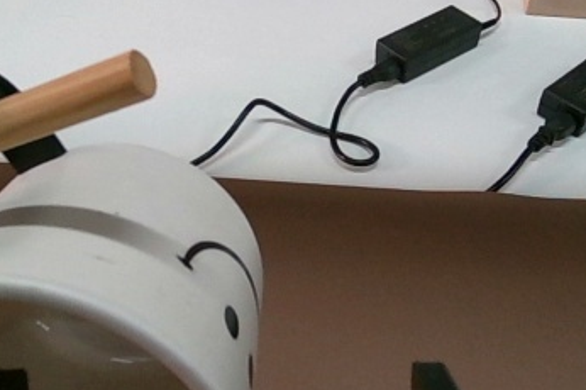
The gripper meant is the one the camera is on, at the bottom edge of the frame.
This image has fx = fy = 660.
Query: Should you shift left or right to be lined up with the cup at (x=107, y=278)? Tell me briefly.
Result: Should be left.
Query: According to the camera on the gripper, do we move up or down to point at the cup at (x=107, y=278)? Tell me briefly.
Result: Up, in the camera frame.
